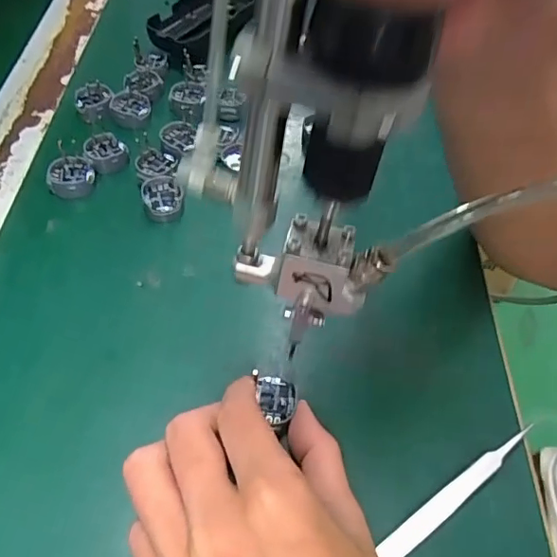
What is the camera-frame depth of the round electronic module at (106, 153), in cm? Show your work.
Edges: (82, 153), (129, 153)
Physical size across the line of sight ~ 3.2 cm
Apparent size = 129 - 82 = 47 px
Focal length ~ 530 px
Depth = focal length * physical size / apparent size = 530 * 3.2 / 47 = 36.1 cm
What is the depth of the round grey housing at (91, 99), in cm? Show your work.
Edges: (93, 81), (93, 121)
Physical size across the line of sight ~ 2.9 cm
Apparent size = 121 - 81 = 40 px
Depth = focal length * physical size / apparent size = 530 * 2.9 / 40 = 38.4 cm
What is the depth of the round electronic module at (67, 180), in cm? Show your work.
Edges: (45, 176), (96, 176)
Physical size across the line of sight ~ 3.3 cm
Apparent size = 96 - 45 = 51 px
Depth = focal length * physical size / apparent size = 530 * 3.3 / 51 = 34.3 cm
